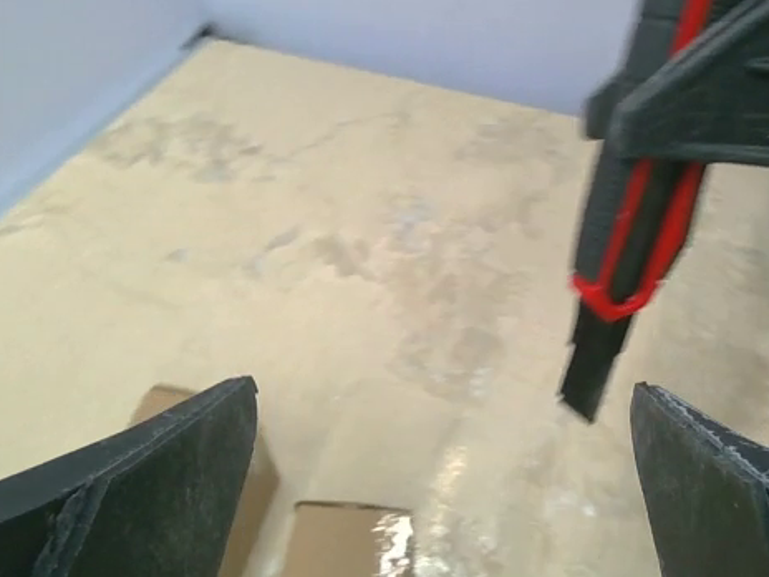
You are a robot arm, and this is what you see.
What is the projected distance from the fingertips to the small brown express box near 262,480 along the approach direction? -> 106 mm.
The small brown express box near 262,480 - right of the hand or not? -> Nope.
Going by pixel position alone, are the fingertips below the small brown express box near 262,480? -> Nope.
